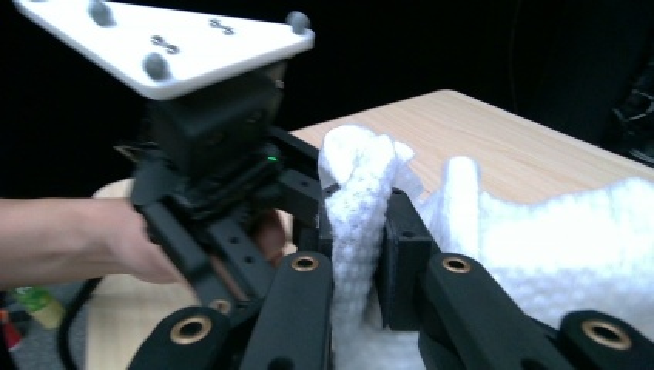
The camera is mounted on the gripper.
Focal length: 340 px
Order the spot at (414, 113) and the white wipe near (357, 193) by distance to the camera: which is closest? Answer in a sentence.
The nearer one is the white wipe near (357, 193).
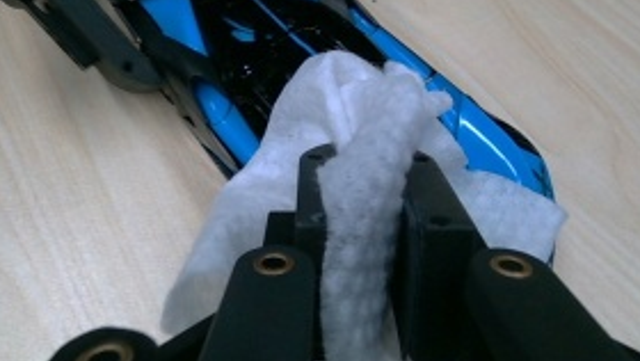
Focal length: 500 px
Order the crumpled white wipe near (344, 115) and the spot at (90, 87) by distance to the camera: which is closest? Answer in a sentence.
The nearer one is the crumpled white wipe near (344, 115).
